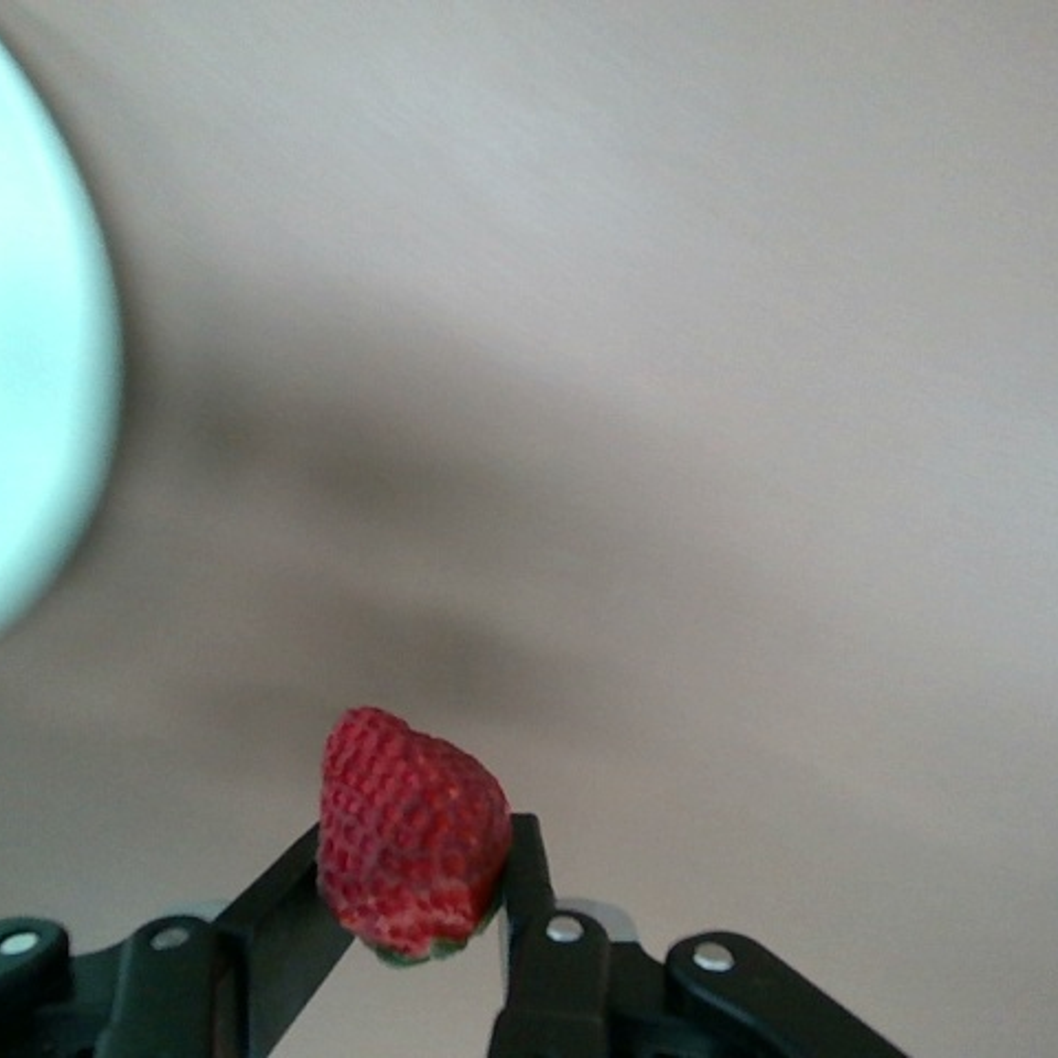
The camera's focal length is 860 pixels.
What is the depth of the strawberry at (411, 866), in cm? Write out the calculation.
Real span ≈ 3.5 cm
Edge pixels: (404, 965), (422, 732)
Span in pixels = √((422 − 404)² + (965 − 732)²) = 234 px
Depth = focal length × real span ÷ span in pixels = 860 × 3.5 ÷ 234 = 12.9 cm
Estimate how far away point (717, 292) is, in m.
0.232
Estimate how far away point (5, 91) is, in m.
0.186
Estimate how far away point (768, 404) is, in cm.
24.2
